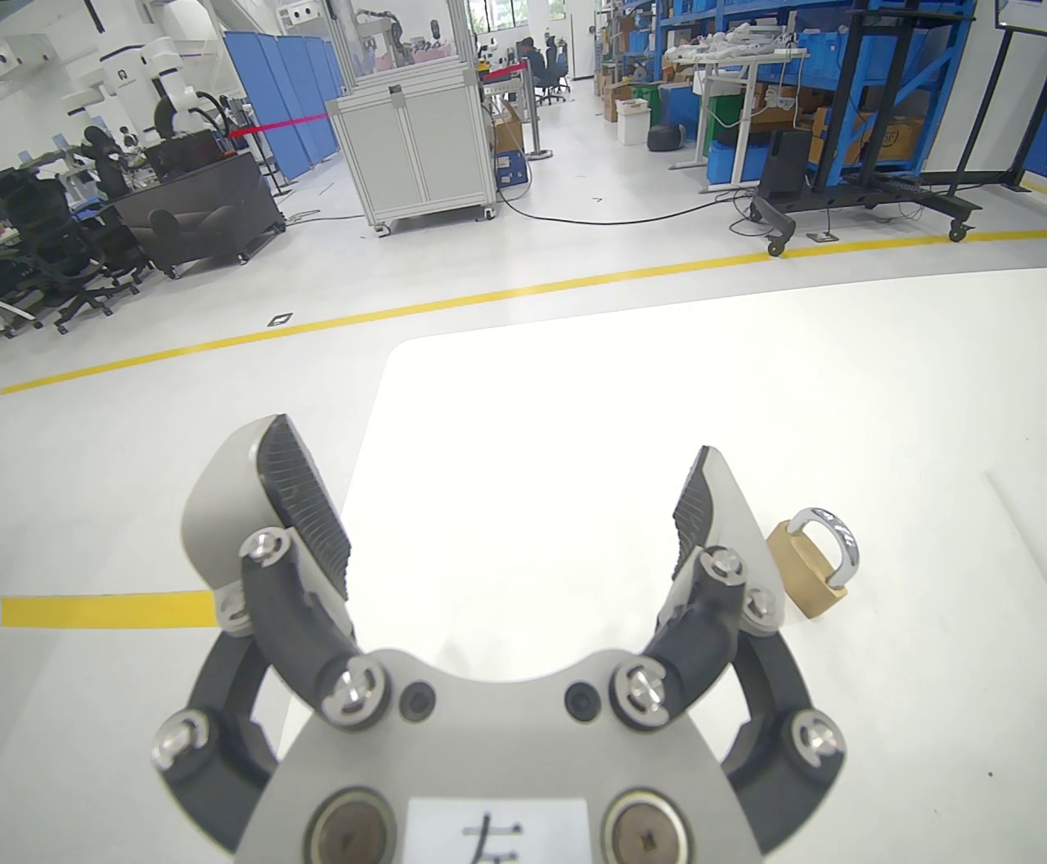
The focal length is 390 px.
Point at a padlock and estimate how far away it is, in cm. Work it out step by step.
Pixel: (812, 583)
Opposite edges: (793, 519), (840, 598)
Size in pixels = √((840 - 793)² + (598 - 519)²) = 92 px
Physical size ≈ 4.4 cm
Depth = focal length · physical size / size in pixels = 390 · 4.4 / 92 = 18.7 cm
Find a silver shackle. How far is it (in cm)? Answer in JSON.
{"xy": [815, 514], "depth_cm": 18.5}
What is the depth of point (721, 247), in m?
2.038
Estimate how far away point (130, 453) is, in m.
1.570
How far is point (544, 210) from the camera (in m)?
2.833
